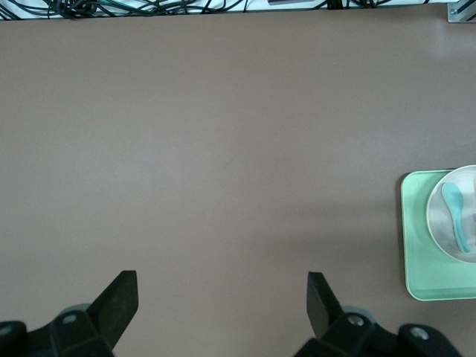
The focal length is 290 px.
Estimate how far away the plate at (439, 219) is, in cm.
58.7
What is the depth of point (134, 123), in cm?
59.5
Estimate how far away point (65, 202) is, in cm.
59.2
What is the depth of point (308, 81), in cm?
59.9
